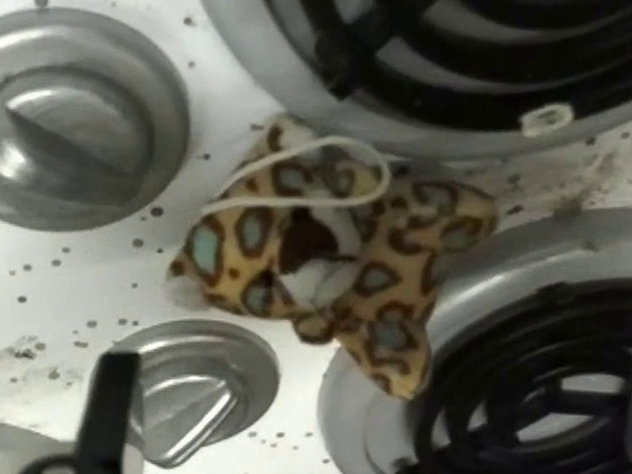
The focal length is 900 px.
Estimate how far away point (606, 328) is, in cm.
23.8
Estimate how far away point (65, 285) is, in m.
0.230
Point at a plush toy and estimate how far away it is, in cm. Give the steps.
Location: (320, 237)
Endpoints: (216, 199), (437, 293)
Apparent size = √((437 - 216)² + (293 - 199)²) = 240 px
Actual size ≈ 5.3 cm
Distance from the camera = focal length · actual size / apparent size = 900 · 5.3 / 240 = 19.9 cm
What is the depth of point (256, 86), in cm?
19.7
